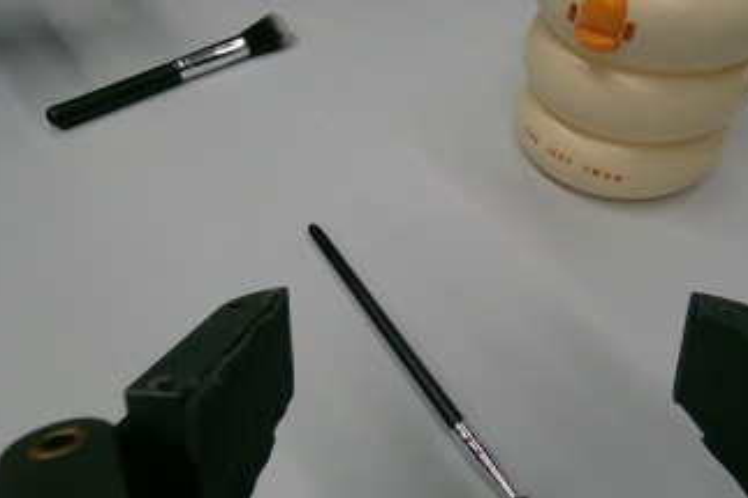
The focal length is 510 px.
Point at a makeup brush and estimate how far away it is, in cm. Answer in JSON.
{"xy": [267, 38], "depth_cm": 33.2}
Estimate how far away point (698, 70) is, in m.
0.186
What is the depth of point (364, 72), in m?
0.316
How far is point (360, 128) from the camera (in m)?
0.280
